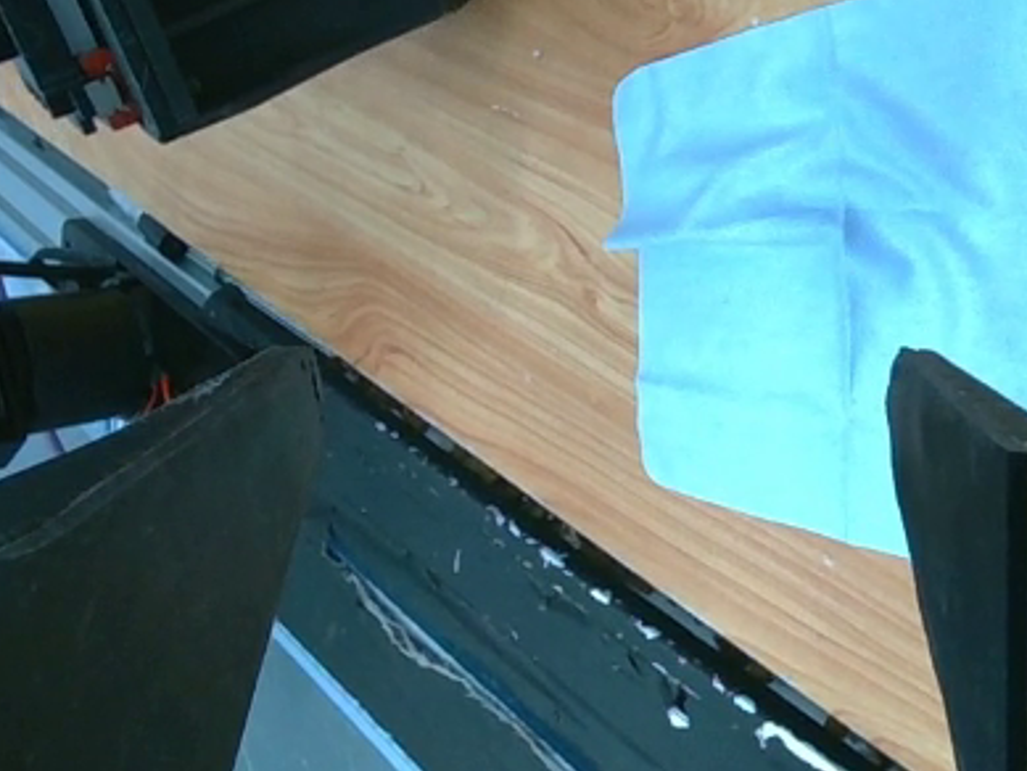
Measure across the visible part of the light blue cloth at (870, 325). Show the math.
True span: about 13.4 cm
Edges: (821, 8), (907, 556)
Span in the image = sqrt((907 - 821)^2 + (556 - 8)^2) = 555 px
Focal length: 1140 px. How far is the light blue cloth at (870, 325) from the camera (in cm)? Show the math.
Distance from the camera = focal length * true span / span in the image = 1140 * 13.4 / 555 = 27.5 cm
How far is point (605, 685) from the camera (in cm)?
35.2
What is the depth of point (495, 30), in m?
0.361
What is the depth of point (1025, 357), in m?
0.247
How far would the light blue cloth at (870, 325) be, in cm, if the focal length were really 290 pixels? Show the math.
Distance from the camera = focal length * true span / span in the image = 290 * 13.4 / 555 = 7.0 cm
